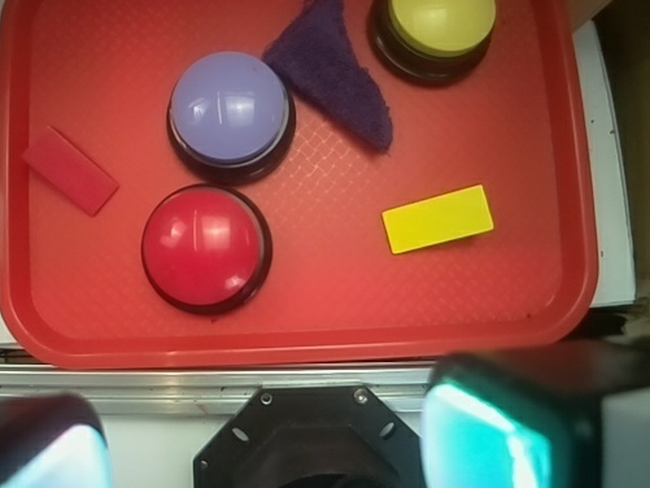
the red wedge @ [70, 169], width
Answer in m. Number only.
0.030

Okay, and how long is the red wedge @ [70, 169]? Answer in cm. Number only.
6.3

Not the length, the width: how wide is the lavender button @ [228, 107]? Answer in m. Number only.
0.073

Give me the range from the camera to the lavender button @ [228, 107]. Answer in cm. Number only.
25.9

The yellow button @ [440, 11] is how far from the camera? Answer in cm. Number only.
27.2

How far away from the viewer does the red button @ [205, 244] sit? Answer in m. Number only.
0.260

